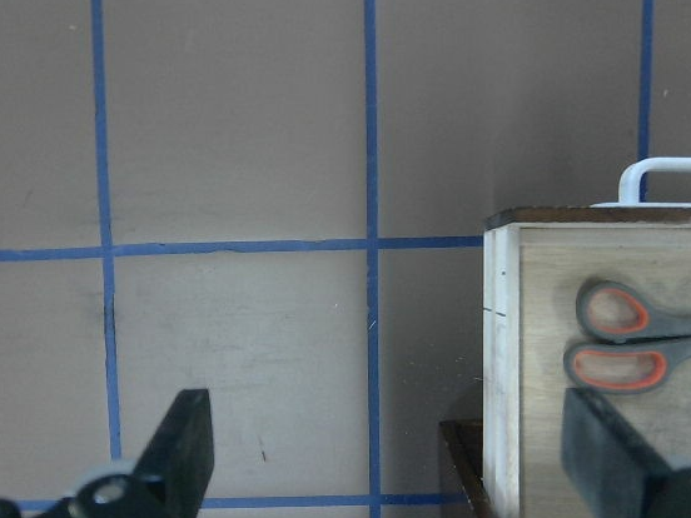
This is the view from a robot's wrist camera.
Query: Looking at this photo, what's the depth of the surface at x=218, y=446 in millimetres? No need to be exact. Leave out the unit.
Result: 543
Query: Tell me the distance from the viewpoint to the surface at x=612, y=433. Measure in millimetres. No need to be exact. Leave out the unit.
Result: 117
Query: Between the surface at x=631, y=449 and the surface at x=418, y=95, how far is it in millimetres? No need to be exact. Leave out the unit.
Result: 443
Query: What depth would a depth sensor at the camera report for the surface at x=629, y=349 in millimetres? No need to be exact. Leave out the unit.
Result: 399
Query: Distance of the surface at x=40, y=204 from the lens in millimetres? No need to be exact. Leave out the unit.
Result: 527
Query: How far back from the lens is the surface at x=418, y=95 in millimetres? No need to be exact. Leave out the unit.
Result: 515
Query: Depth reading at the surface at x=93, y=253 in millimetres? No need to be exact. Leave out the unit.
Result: 530
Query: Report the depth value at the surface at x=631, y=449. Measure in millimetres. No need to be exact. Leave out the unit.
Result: 111
